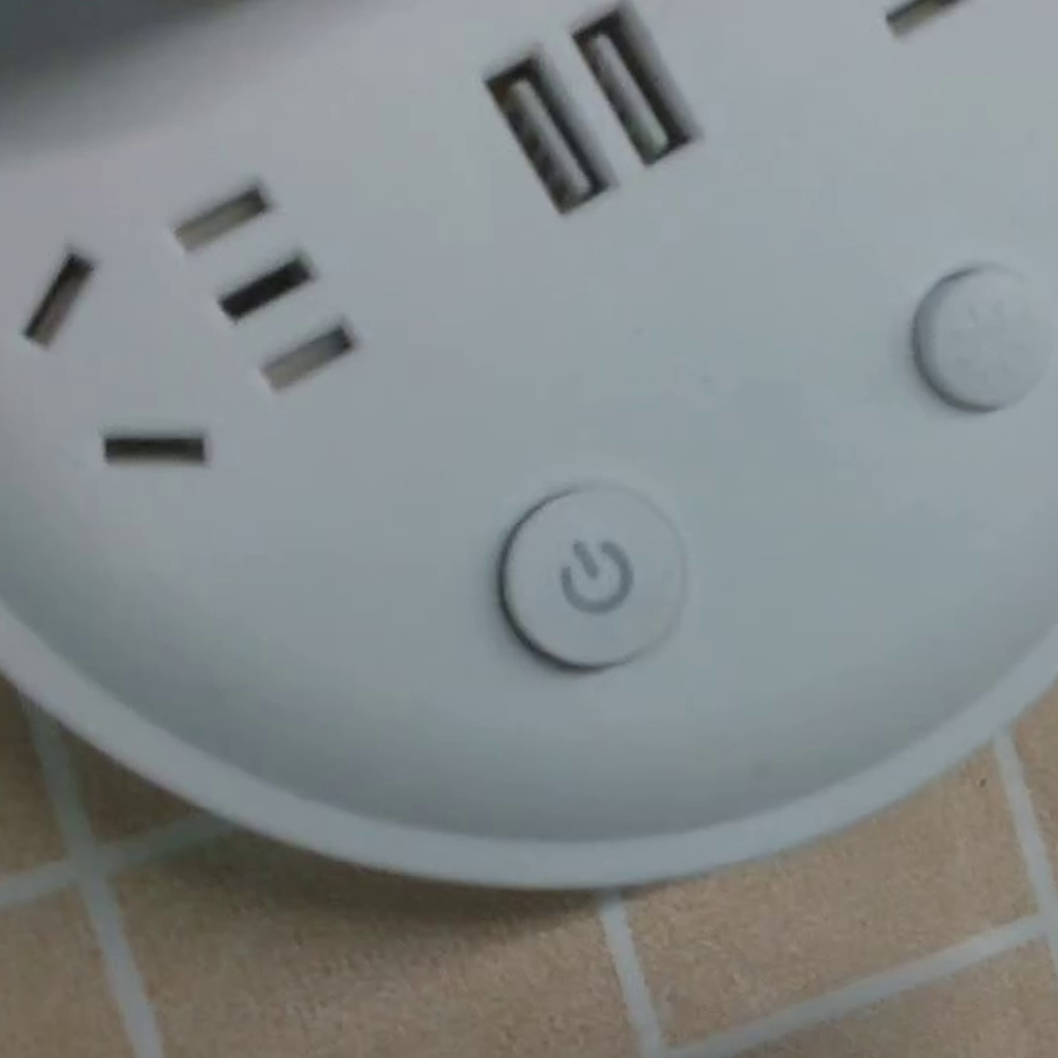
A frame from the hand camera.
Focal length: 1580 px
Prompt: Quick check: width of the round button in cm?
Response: ~1.5 cm

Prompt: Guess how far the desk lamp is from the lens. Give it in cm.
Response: ~13.5 cm

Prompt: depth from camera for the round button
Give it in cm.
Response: ~13.0 cm

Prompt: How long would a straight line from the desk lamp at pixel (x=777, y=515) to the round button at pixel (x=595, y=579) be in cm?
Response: ~1.7 cm

